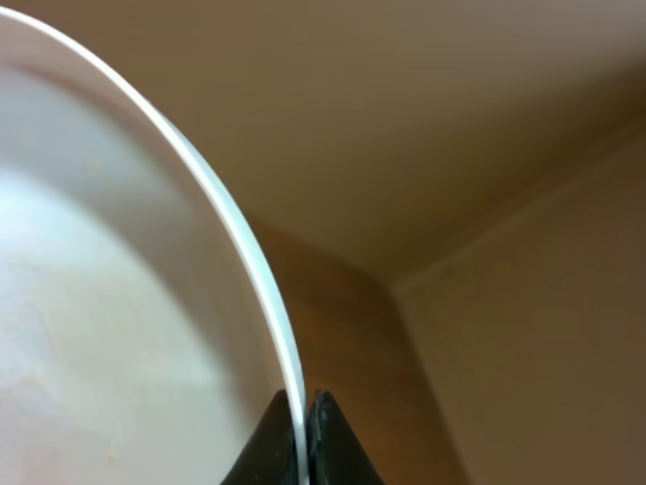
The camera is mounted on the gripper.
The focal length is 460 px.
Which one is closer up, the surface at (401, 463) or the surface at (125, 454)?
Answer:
The surface at (125, 454).
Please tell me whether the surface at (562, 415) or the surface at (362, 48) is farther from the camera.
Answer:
The surface at (562, 415).
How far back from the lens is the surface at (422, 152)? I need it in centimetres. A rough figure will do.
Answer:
68 cm.
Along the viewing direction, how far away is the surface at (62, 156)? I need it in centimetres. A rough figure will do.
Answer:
12 cm.
